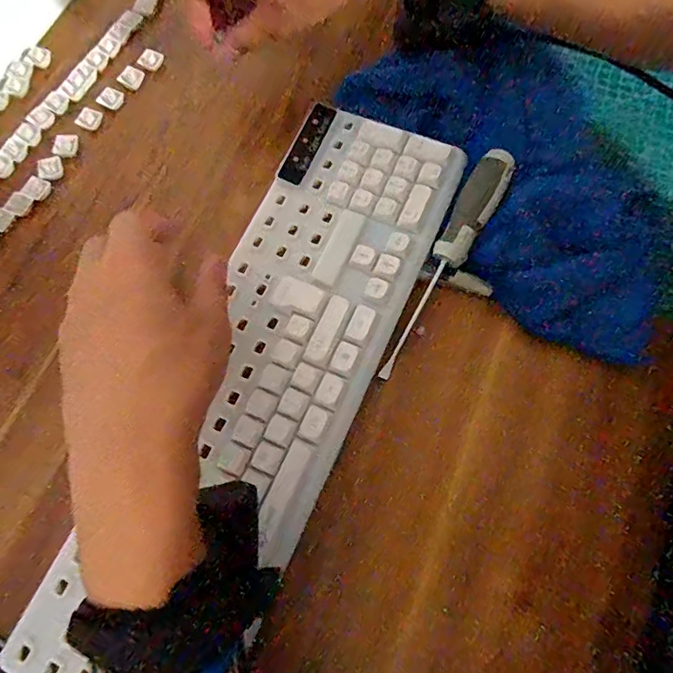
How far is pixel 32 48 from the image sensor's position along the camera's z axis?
419 millimetres

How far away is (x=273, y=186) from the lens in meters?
0.352

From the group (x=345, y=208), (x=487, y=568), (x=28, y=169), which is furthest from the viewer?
(x=28, y=169)

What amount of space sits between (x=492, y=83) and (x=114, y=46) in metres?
0.334

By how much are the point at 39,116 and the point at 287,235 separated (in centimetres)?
25.0

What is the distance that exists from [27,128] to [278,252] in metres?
0.251

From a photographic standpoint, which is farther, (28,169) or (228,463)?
(28,169)

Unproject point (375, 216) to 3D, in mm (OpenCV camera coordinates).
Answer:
(28, -87, 337)

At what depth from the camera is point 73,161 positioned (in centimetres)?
38.2

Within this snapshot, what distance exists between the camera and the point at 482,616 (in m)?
0.274

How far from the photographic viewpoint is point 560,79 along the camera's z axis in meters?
0.318

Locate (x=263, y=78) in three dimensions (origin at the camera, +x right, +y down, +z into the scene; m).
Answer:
(-0.058, -0.206, 0.372)

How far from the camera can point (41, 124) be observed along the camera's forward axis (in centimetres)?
39.5

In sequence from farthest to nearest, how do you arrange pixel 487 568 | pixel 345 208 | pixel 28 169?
1. pixel 28 169
2. pixel 345 208
3. pixel 487 568

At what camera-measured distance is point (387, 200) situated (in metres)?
0.339

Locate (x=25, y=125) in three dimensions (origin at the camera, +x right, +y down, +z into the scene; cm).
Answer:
(-26.2, -17.7, 39.1)

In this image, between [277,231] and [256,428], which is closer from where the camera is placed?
[256,428]

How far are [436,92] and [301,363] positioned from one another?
22.3cm

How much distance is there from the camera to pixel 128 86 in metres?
0.406

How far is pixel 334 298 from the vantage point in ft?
1.052

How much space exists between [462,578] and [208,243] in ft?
0.933

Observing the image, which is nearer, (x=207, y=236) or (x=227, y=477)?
(x=227, y=477)

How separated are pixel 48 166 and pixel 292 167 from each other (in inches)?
7.97
